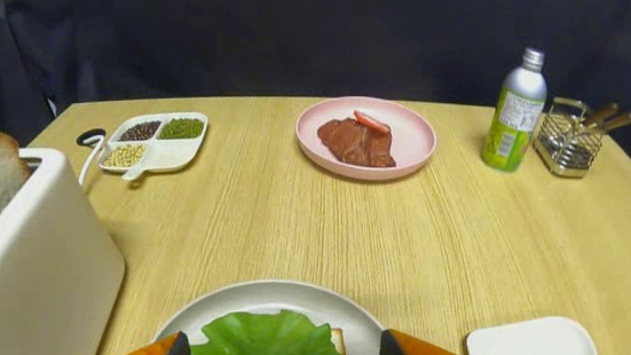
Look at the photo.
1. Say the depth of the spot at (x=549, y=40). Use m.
0.642 meters
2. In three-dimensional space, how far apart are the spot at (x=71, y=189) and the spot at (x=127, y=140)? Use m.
0.322 meters
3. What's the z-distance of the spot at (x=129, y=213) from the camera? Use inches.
16.6 inches
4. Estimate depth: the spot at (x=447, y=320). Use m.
0.316 meters
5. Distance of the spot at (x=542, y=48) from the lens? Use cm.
65.8 centimeters
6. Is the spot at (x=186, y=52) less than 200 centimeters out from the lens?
Yep
